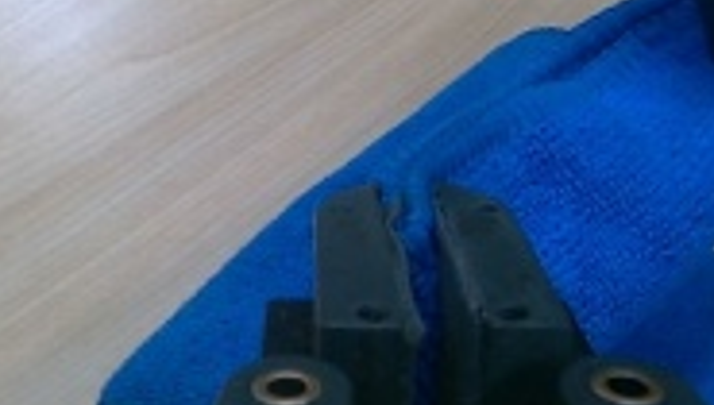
the spot at (5, 268) observed depth:
20.0 centimeters
the spot at (13, 125) depth value:
22.9 centimeters
Euclidean distance the spot at (627, 314) to the spot at (90, 379):
12.2 centimeters
depth reading for the spot at (627, 314):
11.7 centimeters
depth reading for the spot at (90, 379):
18.6 centimeters
the spot at (418, 44) ↔ the spot at (13, 125) distance:
12.8 centimeters
